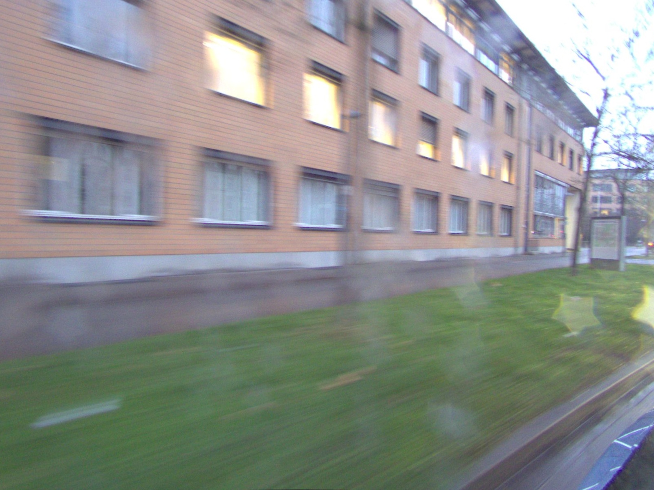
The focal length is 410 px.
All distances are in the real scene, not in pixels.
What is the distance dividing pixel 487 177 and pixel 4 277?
955 inches

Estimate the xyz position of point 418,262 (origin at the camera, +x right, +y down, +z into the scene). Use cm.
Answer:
(390, 72, 1773)

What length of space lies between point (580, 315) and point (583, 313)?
0.43ft

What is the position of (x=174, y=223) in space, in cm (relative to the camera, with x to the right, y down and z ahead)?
(-389, -54, 1012)

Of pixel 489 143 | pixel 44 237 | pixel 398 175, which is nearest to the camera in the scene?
pixel 44 237

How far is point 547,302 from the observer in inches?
329

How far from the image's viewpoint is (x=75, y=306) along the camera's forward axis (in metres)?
6.17

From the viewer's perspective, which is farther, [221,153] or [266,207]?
[266,207]

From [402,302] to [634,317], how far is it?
12.7ft

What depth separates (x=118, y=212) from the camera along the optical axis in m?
9.70

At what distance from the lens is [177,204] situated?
1012 cm

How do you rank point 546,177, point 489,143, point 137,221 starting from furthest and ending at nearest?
point 546,177
point 489,143
point 137,221

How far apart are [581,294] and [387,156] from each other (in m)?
9.36

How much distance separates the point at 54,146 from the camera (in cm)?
1215

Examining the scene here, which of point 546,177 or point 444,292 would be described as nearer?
point 444,292

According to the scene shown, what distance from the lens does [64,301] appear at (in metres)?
6.37

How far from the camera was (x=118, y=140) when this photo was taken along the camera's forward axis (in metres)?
9.12

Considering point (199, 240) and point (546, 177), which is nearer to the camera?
point (199, 240)

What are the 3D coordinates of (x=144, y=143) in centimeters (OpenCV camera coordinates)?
(-436, -234, 939)

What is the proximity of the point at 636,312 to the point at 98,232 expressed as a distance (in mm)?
10783

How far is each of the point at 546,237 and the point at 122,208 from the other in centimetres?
3382

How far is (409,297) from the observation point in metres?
7.97

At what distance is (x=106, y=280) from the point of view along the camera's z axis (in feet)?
29.2
